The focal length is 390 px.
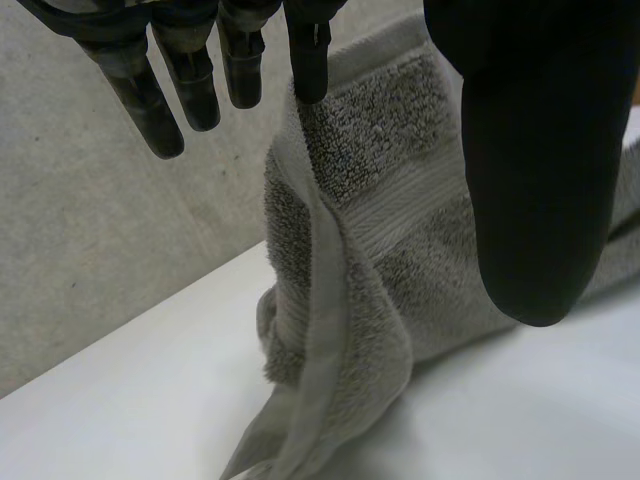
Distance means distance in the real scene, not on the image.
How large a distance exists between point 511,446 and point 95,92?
70.0 centimetres

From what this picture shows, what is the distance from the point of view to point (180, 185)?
2.266 feet

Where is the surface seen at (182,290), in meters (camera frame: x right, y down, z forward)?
(-0.251, 0.085, 0.710)

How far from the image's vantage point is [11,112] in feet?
1.83

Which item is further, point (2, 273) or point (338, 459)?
point (2, 273)

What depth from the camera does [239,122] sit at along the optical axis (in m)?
0.73

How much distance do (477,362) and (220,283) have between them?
44.9 cm

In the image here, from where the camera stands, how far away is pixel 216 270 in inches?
28.80

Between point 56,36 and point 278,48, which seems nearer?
point 56,36

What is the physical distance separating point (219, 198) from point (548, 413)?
1.987 ft

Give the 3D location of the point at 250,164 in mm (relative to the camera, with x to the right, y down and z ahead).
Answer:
(-135, -151, 753)

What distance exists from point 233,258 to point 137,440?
1.311 ft

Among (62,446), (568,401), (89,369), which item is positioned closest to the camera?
(568,401)

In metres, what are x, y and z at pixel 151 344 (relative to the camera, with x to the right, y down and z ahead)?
(-0.244, 0.146, 0.562)

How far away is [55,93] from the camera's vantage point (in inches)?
22.86

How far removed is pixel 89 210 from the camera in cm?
62.3

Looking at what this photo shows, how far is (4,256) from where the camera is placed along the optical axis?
573 millimetres

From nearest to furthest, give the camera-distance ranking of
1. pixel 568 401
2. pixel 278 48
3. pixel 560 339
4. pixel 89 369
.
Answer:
pixel 568 401 < pixel 560 339 < pixel 89 369 < pixel 278 48

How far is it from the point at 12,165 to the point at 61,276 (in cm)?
17.7

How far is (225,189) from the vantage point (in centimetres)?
73.3

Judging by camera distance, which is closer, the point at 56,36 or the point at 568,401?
the point at 568,401

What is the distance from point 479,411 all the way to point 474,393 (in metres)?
0.02

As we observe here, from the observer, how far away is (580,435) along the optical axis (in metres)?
0.27
